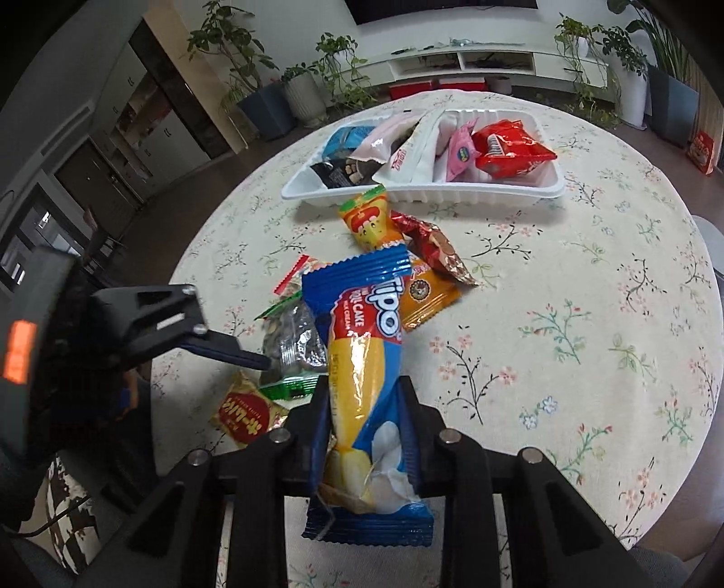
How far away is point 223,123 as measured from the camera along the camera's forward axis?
2.07 metres

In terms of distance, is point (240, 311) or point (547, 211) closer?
point (547, 211)

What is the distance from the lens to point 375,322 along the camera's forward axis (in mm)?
110

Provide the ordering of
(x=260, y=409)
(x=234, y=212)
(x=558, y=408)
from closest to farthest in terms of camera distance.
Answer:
(x=558, y=408), (x=260, y=409), (x=234, y=212)

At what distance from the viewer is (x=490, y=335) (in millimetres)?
154

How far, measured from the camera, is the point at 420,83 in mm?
1446

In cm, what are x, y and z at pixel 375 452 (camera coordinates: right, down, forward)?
(0.4, 4.8, 8.8)

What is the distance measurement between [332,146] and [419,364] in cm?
26.3

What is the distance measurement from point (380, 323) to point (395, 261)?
0.04m

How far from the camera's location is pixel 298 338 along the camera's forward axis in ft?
0.59

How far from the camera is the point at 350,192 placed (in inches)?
9.05

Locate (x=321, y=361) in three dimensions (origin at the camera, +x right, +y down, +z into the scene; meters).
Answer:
(-0.026, 0.029, 0.171)

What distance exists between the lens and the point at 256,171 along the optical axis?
43.6 centimetres

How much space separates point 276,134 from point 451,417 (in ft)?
8.64

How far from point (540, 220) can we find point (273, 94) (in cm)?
247.8

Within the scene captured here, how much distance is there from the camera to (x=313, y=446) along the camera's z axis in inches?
2.91

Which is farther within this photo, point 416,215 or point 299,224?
point 299,224
